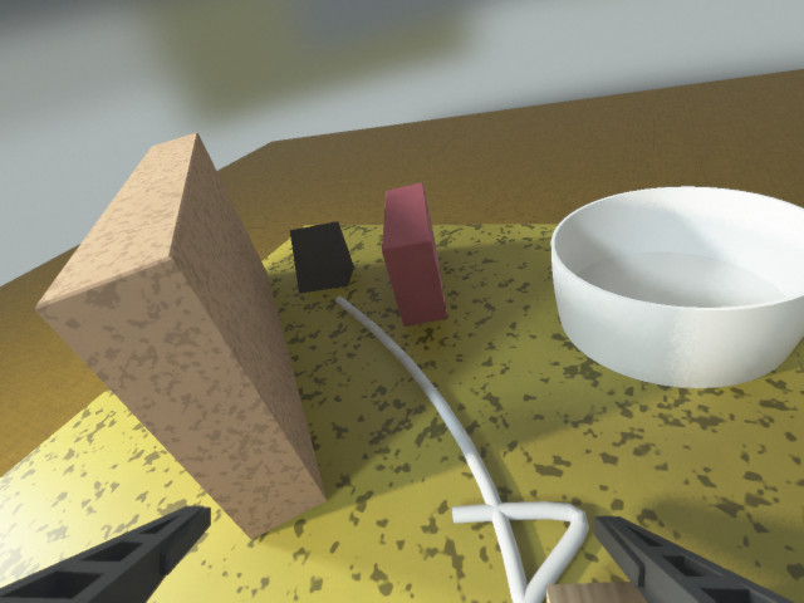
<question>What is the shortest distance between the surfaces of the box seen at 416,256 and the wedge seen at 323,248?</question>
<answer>4 cm</answer>
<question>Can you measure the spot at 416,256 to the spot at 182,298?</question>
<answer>14 cm</answer>
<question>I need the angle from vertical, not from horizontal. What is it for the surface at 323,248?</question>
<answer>34 deg</answer>
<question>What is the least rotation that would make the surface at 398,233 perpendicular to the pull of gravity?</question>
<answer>0 deg</answer>
